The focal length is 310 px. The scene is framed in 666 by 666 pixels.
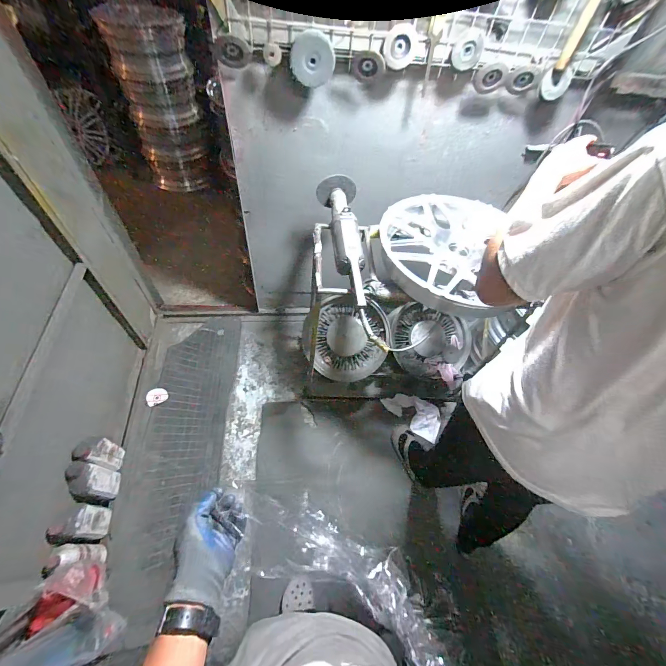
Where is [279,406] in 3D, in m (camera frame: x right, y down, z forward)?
(-0.234, 0.320, 1.362)

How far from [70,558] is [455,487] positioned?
1243mm

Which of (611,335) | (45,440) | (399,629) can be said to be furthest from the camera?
(45,440)

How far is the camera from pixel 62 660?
0.68 m

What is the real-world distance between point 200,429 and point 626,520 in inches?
64.18

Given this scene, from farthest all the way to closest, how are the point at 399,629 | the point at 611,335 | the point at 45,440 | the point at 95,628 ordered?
the point at 45,440, the point at 95,628, the point at 399,629, the point at 611,335

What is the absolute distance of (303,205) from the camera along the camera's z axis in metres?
1.21

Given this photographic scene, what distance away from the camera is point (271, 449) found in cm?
126.8

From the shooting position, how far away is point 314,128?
983 millimetres

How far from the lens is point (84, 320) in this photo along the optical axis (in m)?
1.05

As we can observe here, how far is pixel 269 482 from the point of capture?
118.5 cm

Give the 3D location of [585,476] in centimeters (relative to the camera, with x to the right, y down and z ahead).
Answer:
(43.0, 24.4, 53.0)

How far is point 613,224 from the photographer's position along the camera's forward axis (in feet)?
1.14

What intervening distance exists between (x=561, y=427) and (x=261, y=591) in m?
1.05

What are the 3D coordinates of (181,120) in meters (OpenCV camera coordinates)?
(-0.895, -1.256, 1.837)

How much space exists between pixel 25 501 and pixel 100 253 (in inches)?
30.76

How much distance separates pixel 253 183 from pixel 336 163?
0.30 meters

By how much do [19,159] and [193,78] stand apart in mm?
1322

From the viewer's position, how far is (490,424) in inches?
24.16

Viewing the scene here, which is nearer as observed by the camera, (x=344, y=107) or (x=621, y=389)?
(x=621, y=389)

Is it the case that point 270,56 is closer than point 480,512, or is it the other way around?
point 270,56

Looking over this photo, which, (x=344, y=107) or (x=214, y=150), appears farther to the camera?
(x=214, y=150)

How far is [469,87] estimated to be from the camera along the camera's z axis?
887mm
